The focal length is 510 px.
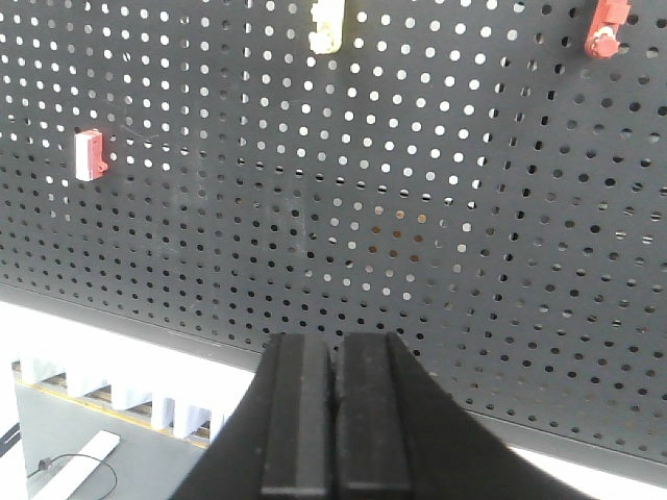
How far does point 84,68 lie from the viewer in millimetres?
406

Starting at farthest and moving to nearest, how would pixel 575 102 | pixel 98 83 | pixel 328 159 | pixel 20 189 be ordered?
pixel 20 189
pixel 98 83
pixel 328 159
pixel 575 102

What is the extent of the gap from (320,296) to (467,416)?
1.124 feet

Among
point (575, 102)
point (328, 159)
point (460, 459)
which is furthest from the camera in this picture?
point (328, 159)

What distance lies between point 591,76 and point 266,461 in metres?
0.32

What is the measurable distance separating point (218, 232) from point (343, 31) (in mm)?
187

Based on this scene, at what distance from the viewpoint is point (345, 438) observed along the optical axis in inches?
2.92

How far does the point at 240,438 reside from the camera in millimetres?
76

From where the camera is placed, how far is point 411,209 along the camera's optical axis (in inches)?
14.74

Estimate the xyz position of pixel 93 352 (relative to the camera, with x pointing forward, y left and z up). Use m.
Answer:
(0.483, 0.222, -0.111)

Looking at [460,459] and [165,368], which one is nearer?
[460,459]

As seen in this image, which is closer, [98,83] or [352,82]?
[352,82]

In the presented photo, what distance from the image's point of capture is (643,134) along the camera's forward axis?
0.32m

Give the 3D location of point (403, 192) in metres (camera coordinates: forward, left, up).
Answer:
(0.374, -0.052, 0.030)

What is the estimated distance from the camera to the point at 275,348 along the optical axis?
103mm

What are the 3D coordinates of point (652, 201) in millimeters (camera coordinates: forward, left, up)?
(330, -204, 20)

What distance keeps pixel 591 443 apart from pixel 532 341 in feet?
0.32

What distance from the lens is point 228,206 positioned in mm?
414

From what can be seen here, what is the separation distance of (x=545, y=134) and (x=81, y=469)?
1.58 m

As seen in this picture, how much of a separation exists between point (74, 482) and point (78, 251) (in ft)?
4.23

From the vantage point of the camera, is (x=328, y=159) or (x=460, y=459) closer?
(x=460, y=459)

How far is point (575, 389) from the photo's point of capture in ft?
1.27

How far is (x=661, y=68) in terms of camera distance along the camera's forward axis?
305 mm
